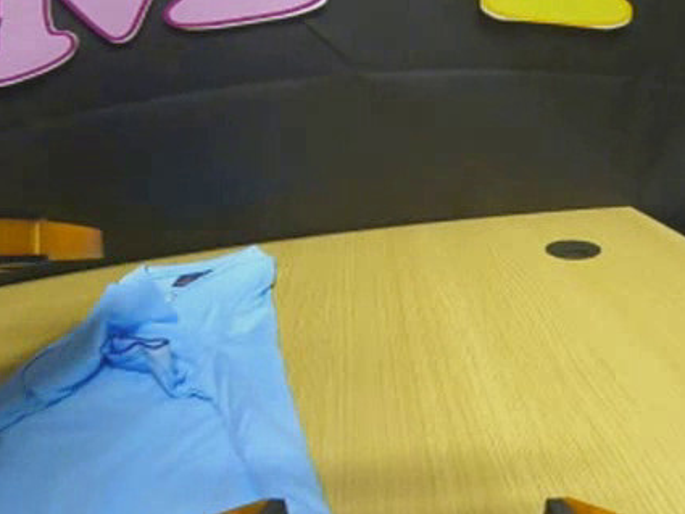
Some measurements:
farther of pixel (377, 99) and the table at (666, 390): pixel (377, 99)
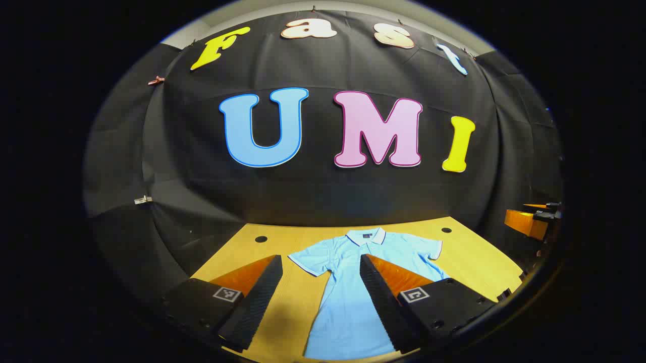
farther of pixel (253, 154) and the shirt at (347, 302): pixel (253, 154)
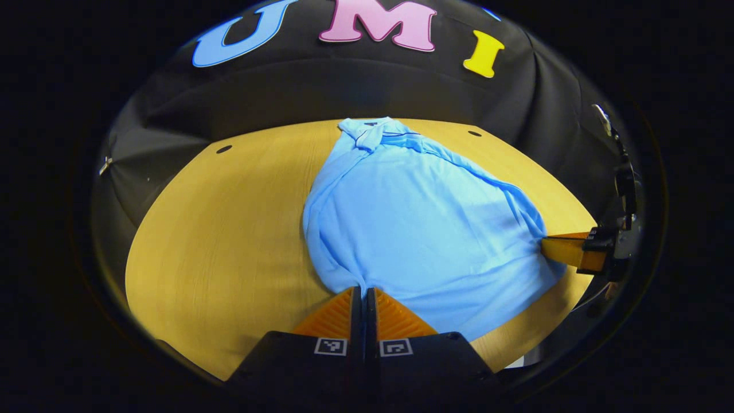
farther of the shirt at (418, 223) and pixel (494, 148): pixel (494, 148)
